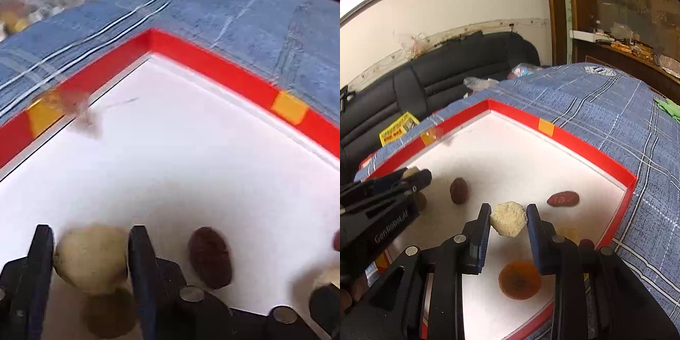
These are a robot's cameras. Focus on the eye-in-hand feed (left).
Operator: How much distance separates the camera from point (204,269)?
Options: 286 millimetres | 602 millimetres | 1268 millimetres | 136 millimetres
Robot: 136 millimetres
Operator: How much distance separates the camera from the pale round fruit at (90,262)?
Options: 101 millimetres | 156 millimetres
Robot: 101 millimetres
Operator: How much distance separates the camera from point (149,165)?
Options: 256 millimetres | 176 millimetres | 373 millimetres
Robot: 176 millimetres
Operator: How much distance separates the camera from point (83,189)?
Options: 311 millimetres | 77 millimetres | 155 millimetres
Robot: 155 millimetres
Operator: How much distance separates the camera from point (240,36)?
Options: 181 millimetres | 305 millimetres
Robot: 305 millimetres
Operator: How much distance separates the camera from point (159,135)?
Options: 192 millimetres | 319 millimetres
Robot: 192 millimetres
